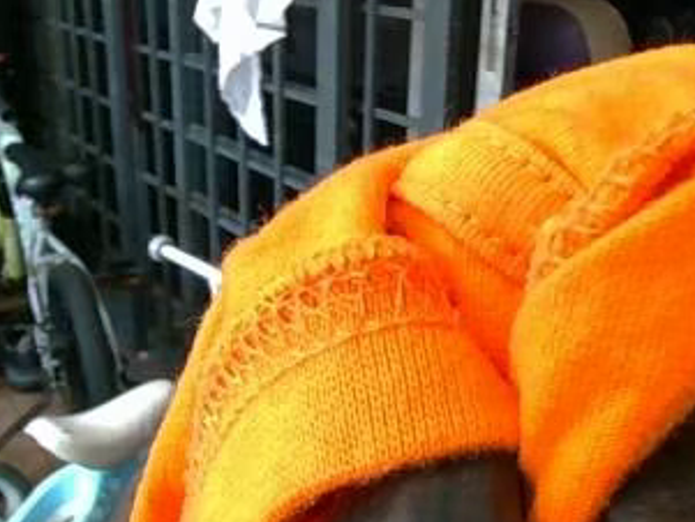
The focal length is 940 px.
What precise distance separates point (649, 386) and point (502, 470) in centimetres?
1.2

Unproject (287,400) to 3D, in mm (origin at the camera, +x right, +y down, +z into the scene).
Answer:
(-4, 11, 72)

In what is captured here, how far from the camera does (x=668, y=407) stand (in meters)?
0.064

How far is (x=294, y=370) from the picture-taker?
73mm

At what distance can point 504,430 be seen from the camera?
0.221 ft

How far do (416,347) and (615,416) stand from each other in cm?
1.6

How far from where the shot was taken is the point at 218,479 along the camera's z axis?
0.075m

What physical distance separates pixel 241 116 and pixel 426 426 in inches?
58.77

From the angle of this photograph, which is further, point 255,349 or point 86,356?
point 86,356

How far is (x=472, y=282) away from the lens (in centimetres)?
8.0

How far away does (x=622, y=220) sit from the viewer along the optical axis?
2.80 inches

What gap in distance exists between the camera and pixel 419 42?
1262 mm

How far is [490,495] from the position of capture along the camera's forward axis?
6.4cm

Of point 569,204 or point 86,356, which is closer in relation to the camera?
point 569,204

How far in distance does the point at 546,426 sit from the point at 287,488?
0.019m

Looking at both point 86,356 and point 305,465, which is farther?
point 86,356

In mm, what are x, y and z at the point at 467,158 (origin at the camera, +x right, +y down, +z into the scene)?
(11, -9, 84)

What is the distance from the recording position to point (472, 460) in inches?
2.60

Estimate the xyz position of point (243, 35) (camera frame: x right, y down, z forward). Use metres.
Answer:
(-0.148, -0.328, 1.408)

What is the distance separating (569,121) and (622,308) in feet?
0.079
